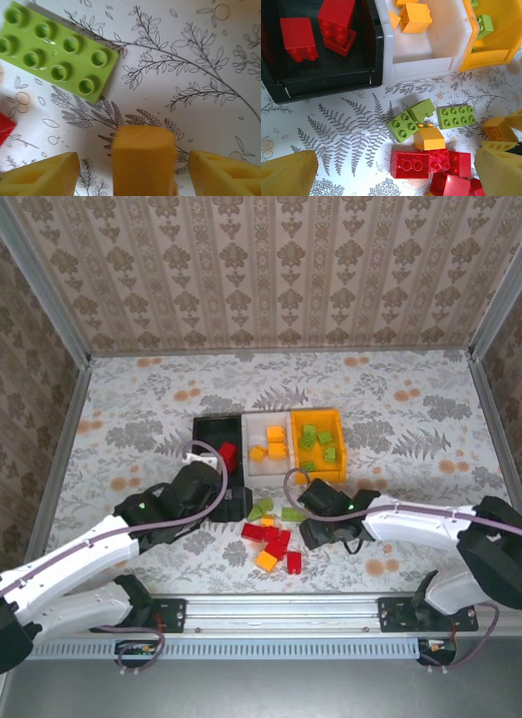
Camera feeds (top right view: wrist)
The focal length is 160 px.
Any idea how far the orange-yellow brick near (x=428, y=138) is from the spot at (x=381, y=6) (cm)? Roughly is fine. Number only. 17
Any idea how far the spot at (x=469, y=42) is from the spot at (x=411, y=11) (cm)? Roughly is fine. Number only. 10
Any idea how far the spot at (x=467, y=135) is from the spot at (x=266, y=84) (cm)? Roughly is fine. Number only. 28
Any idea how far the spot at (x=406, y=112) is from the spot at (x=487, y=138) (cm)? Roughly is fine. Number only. 16
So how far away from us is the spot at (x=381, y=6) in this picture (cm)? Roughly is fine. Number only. 17
